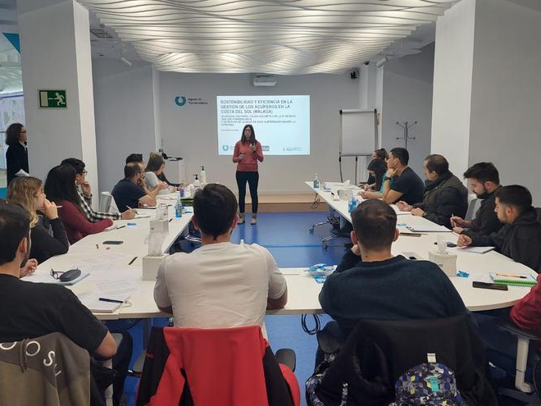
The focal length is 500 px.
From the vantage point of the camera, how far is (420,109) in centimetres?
1034

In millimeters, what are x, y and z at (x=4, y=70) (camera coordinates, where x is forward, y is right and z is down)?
(7410, -3982, -1976)

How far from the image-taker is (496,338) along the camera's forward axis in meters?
2.48

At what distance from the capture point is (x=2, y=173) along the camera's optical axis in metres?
7.44

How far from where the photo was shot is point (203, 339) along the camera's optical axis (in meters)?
1.64

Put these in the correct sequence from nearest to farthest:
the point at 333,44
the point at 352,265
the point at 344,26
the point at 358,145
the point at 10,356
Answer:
the point at 10,356 → the point at 352,265 → the point at 344,26 → the point at 333,44 → the point at 358,145

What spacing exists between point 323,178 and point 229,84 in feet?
10.1

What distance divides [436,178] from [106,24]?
4365 millimetres

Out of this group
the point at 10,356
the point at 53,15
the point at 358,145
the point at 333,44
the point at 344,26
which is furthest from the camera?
the point at 358,145

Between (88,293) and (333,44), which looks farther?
(333,44)

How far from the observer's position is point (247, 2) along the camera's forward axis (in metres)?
5.24

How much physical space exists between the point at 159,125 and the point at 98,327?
9786 millimetres

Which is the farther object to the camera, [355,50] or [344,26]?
[355,50]

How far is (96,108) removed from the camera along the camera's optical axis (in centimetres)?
1025

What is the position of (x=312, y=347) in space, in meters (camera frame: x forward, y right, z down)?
(3.61, 0.31, 1.05)

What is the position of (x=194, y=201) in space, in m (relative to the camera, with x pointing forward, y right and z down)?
(2.02, -0.31, -0.01)

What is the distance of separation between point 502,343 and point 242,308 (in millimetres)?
1397

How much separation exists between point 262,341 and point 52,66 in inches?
187

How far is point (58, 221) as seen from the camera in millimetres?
3252

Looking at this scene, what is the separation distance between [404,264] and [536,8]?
15.7 ft

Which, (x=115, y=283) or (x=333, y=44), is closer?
(x=115, y=283)

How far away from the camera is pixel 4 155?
746 centimetres

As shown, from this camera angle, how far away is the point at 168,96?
1131 cm
